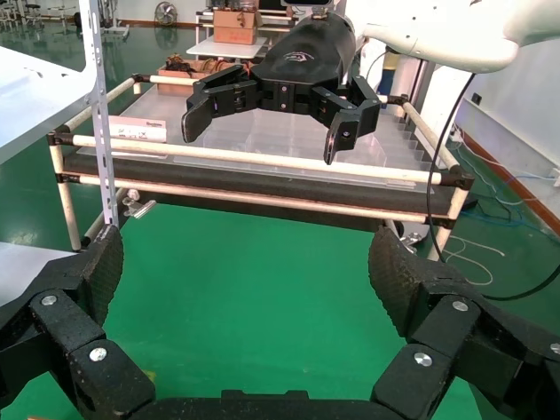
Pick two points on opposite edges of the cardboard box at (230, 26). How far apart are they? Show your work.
Real size ≈ 33.7 cm
Opposite edges: (214, 26), (257, 28)
Size in pixels = √((257 − 214)² + (28 − 26)²) = 43 px
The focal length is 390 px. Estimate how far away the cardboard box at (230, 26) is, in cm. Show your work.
Depth = focal length × real size / size in pixels = 390 × 33.7 / 43 = 305.7 cm
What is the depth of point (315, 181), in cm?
91.6
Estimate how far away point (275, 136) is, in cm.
120.9
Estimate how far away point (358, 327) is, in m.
0.600
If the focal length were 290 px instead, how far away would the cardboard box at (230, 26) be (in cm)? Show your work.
Depth = focal length × real size / size in pixels = 290 × 33.7 / 43 = 227.3 cm
